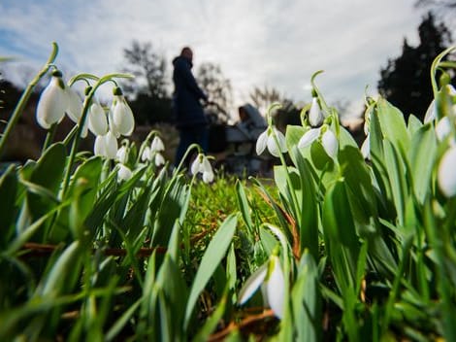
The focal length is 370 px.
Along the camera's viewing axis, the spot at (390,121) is 20.6 centimetres out.
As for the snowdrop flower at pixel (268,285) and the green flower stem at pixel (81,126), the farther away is the green flower stem.
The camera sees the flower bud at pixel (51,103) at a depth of 18.8 centimetres.
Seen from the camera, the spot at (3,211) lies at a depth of 15.3 centimetres.
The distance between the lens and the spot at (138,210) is 23.4 centimetres.
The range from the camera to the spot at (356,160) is 19.0 centimetres.
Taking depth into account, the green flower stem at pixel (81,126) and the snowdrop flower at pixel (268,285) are 12.1 centimetres apart.
